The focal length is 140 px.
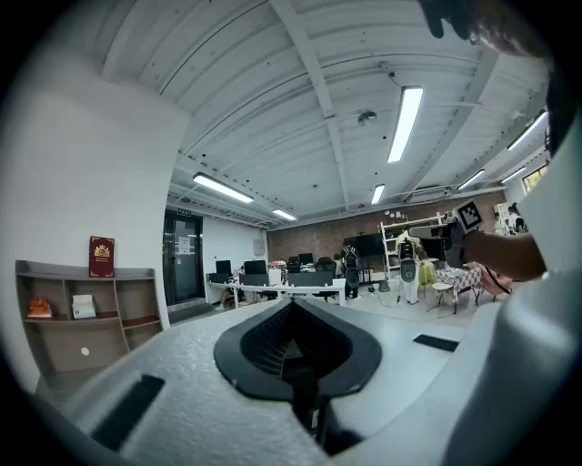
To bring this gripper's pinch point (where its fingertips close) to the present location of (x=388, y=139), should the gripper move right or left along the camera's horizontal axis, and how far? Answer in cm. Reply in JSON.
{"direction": "right", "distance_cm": 152.9}

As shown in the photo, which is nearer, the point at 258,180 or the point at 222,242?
the point at 258,180

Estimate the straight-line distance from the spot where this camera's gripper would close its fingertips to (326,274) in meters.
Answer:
2.232

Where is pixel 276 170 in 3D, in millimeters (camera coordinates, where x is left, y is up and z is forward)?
(253, 1104, 2419)

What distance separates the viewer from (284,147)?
1865 millimetres

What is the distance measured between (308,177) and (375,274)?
386.2 cm

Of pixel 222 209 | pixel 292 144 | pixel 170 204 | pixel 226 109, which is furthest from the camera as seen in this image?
pixel 222 209

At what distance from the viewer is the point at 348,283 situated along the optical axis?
9.813ft

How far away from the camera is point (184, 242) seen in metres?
3.148

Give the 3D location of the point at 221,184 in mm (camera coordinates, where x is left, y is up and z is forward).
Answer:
(1023, 679, 1855)

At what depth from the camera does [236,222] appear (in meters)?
4.890

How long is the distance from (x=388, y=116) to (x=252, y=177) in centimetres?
245.9

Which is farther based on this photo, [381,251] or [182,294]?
[381,251]

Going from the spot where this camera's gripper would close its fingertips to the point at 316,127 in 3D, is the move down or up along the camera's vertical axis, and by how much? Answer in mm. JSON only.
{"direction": "up", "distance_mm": 1385}

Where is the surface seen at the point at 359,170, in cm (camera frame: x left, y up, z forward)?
(-142.6, 123.1, 253.6)

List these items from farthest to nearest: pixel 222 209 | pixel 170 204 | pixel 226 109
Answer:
1. pixel 222 209
2. pixel 170 204
3. pixel 226 109

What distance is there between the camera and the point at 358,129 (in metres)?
1.534

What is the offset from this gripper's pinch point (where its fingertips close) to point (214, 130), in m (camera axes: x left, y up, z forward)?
(0.956, 1.290, 1.244)

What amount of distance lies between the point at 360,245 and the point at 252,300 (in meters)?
3.712

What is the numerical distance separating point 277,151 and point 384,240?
394.3 centimetres

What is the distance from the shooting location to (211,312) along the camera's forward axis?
2.826 m

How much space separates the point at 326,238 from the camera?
4946 mm

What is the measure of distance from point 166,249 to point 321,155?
13.144 feet

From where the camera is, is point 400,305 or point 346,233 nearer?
point 400,305

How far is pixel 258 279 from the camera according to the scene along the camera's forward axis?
2700mm

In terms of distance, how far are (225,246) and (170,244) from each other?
1.740 metres

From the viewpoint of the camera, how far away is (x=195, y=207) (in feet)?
10.465
